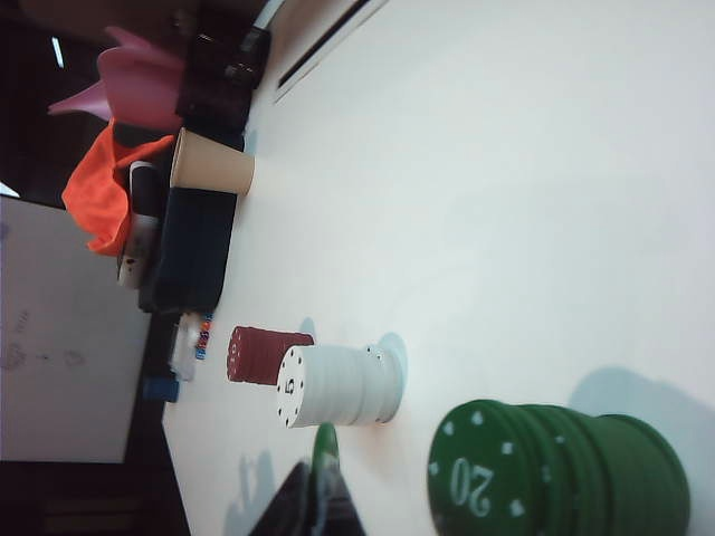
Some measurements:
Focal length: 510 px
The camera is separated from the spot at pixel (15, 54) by 3.350m.
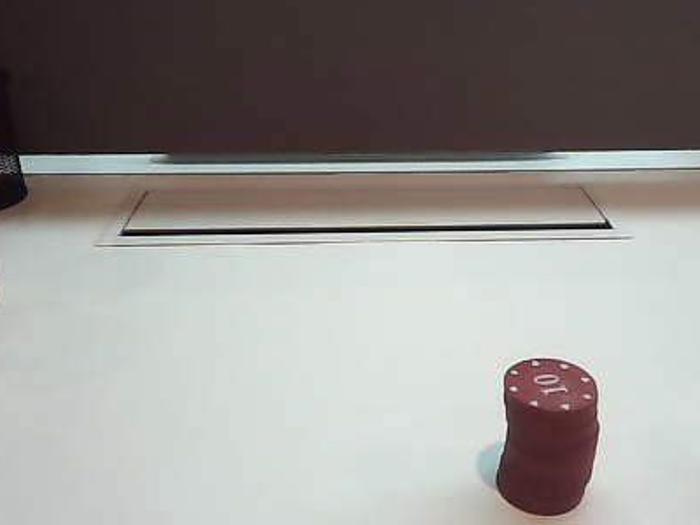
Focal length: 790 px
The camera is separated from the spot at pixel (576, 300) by 0.492m.
